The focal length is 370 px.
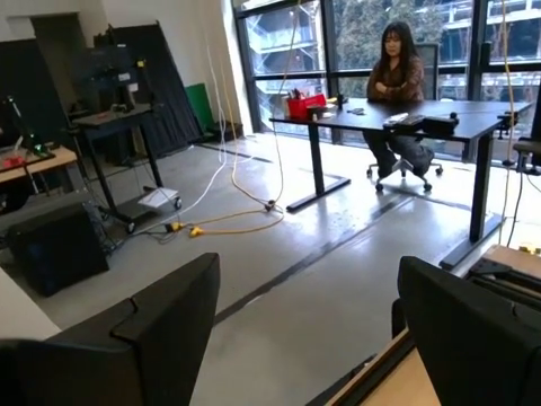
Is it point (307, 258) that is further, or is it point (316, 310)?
point (307, 258)

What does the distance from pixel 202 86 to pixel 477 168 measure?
417.8 cm

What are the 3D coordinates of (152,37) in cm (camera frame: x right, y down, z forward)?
(-155.2, -217.8, 482.3)

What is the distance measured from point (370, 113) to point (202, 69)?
3444 mm

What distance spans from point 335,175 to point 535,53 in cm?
185.4

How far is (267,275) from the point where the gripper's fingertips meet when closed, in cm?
222.3

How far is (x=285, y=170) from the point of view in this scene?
389.5 cm

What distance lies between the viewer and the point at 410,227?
8.423ft

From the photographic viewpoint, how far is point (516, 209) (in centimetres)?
238.8

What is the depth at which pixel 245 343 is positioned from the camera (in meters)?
1.799

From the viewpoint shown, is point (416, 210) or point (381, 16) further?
point (381, 16)

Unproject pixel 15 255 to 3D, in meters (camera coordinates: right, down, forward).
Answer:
(-1.630, 0.335, 2.321)

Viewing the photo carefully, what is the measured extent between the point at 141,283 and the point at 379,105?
6.783 feet

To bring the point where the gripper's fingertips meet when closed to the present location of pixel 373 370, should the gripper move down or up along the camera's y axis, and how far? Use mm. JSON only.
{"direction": "down", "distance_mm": 243}

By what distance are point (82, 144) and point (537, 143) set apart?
3145 millimetres

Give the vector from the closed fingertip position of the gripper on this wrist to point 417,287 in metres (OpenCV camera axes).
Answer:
(0.027, 0.001, -0.017)

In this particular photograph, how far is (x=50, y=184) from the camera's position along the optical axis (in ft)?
8.685

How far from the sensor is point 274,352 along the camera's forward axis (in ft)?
5.646

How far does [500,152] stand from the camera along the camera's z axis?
2743 mm

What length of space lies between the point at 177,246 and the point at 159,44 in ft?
10.930

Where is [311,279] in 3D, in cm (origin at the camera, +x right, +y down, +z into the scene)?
(24.8, 45.8, 219.0)

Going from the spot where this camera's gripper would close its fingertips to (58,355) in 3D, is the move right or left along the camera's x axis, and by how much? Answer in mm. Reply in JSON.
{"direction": "left", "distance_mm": 35}

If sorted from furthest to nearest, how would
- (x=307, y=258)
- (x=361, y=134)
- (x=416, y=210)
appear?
(x=361, y=134)
(x=416, y=210)
(x=307, y=258)

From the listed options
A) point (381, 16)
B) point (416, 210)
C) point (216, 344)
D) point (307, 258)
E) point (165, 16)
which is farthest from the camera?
point (165, 16)

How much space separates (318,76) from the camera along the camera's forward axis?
4.329 meters

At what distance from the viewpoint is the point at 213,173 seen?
4.182 meters

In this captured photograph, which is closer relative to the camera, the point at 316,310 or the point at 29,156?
the point at 316,310
